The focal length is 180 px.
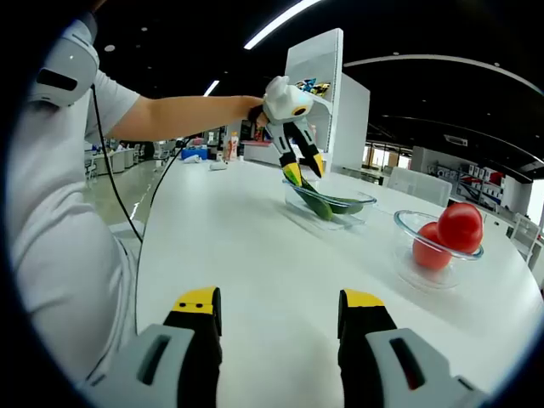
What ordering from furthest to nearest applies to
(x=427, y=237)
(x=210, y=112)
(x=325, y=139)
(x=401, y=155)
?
(x=401, y=155), (x=325, y=139), (x=210, y=112), (x=427, y=237)

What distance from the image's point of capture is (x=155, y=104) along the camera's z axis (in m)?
0.239

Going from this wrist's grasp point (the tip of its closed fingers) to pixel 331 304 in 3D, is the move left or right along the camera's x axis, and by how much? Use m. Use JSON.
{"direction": "right", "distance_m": 0.037}

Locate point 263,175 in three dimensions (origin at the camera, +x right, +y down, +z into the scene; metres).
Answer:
(-0.085, -0.135, 0.832)

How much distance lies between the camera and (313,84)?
41.61 inches

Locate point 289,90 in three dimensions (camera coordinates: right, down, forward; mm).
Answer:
(13, -195, 263)

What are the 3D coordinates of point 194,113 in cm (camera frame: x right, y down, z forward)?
(-17.0, -17.5, 28.4)

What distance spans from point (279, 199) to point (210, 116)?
0.270 metres

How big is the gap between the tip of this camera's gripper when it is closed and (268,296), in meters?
0.049

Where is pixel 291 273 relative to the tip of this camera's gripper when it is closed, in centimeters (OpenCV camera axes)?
(0.0, 2.3, 6.5)

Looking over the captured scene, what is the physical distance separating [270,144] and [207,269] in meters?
1.162

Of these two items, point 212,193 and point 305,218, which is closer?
point 305,218

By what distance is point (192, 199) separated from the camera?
1.283ft

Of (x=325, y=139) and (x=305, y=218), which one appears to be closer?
(x=305, y=218)

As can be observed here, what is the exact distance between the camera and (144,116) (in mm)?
233

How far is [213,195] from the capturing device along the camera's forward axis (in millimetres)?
444

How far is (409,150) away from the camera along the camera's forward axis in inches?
179.62

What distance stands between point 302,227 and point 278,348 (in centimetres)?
23.1

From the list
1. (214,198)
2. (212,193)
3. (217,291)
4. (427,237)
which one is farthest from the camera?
(212,193)

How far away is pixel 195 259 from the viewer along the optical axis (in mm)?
189

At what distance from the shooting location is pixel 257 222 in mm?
318

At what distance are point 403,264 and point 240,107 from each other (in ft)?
1.358

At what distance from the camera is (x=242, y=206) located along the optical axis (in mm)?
385

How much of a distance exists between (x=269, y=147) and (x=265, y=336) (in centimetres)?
124.4

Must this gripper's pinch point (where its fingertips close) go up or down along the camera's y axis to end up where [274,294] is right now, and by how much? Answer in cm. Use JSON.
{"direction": "down", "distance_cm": 3.2}

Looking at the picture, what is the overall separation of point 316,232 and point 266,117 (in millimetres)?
235

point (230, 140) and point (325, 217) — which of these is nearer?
point (325, 217)
